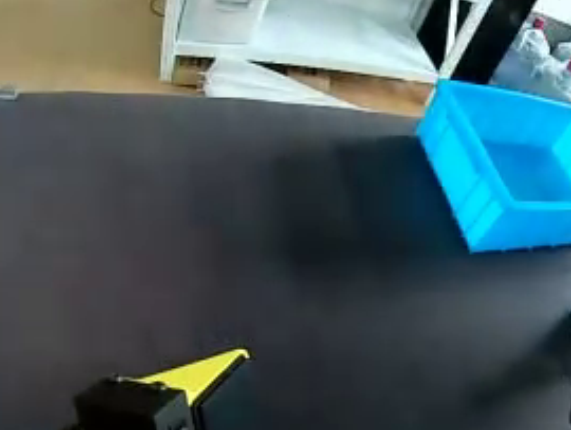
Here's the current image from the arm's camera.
**Question:** Report the depth value at the point at [318, 276].
**Answer:** around 330 mm

**Question:** Report the depth value at the point at [187, 392].
**Answer:** around 88 mm

**Question:** Report the depth value at the point at [170, 325].
**Answer:** around 284 mm

**Question:** Report the depth value at the point at [159, 5].
**Answer:** around 1888 mm

**Question:** Report the depth value at the point at [538, 189].
**Answer:** around 442 mm

